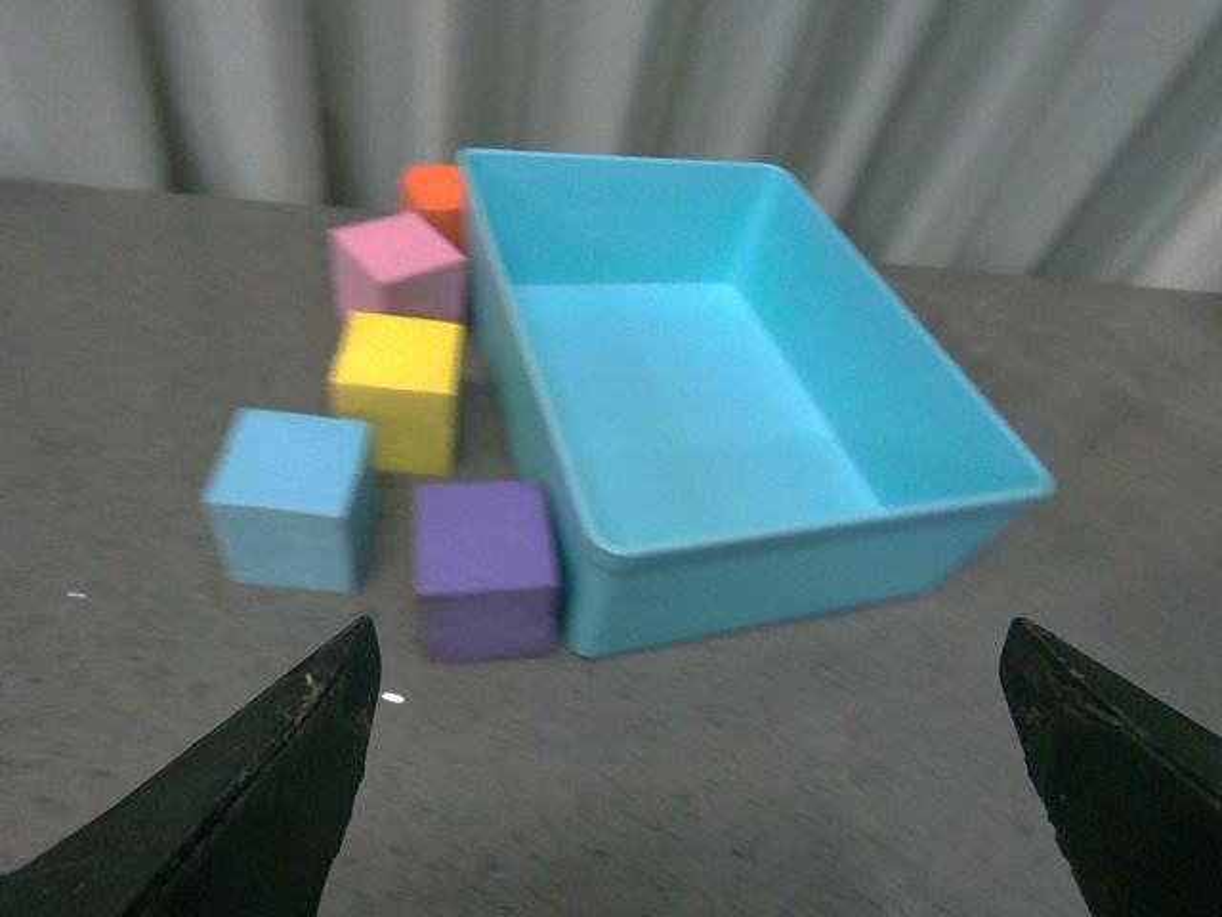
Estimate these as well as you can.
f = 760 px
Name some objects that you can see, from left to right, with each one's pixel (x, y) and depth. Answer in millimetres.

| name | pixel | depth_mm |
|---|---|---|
| light blue cube | [289, 499] | 323 |
| pink cube | [398, 264] | 443 |
| yellow cube | [400, 375] | 379 |
| orange block | [436, 191] | 515 |
| purple cube | [487, 577] | 313 |
| light blue bin | [728, 419] | 501 |

